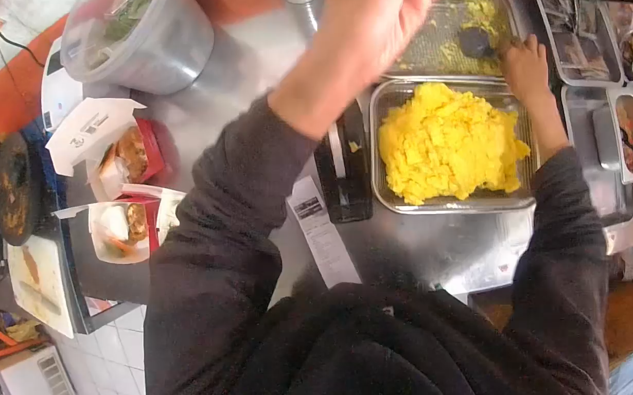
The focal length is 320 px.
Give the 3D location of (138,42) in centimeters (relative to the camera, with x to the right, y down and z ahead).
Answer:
(-25.6, -20.8, 35.0)

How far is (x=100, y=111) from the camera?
1.542 feet

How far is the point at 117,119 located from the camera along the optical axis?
20.03 inches

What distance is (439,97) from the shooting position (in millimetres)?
450

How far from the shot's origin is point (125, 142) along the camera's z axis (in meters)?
0.571

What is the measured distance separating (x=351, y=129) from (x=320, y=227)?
187mm

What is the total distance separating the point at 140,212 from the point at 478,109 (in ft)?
2.124

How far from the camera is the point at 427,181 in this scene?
0.471 metres

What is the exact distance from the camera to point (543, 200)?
0.321 m

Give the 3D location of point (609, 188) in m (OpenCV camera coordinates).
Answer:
(0.606, -0.007, 0.444)

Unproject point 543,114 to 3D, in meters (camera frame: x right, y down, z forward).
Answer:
(0.300, -0.109, 0.329)

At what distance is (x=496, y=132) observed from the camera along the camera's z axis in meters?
0.431

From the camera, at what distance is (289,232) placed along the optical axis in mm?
632

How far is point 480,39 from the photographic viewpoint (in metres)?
0.472
